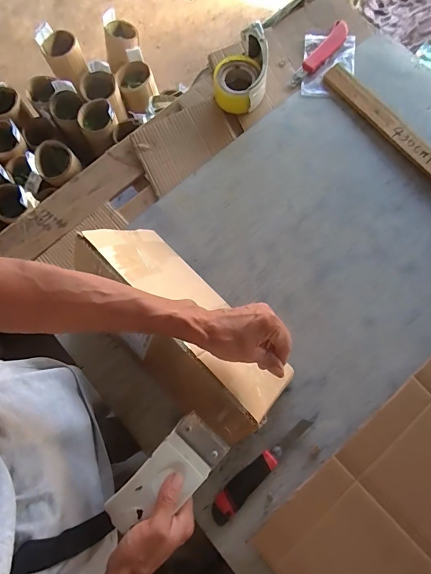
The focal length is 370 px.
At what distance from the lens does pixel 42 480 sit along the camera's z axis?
377 millimetres

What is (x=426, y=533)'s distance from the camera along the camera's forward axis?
569mm

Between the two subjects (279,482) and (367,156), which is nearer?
(279,482)

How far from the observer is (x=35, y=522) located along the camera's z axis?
36.0 centimetres

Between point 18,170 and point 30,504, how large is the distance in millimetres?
1250

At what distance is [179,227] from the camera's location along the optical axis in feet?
2.41

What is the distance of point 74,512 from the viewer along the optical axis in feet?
1.39

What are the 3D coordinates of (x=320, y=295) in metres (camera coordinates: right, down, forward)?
(0.194, 0.016, 0.675)

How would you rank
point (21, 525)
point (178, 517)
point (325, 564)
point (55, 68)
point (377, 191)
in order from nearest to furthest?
point (21, 525), point (178, 517), point (325, 564), point (377, 191), point (55, 68)

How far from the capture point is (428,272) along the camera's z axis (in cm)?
67.7

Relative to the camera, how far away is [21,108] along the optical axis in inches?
52.50

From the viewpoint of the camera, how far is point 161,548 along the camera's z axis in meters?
0.39

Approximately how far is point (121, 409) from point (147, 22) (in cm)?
186.0

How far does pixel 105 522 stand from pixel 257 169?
2.127 feet

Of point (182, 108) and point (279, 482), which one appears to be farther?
point (182, 108)

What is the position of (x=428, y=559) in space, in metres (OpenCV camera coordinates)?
(0.337, 0.430, 0.548)

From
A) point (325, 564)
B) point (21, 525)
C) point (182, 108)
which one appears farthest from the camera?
point (182, 108)

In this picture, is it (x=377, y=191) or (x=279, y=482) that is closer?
(x=279, y=482)

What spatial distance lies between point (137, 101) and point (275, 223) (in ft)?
3.20

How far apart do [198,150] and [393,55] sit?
468 millimetres

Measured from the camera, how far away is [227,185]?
74.4 centimetres

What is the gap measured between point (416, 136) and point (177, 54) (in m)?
1.43

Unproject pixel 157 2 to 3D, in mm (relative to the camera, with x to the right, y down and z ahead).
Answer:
(-278, -1372, 1868)
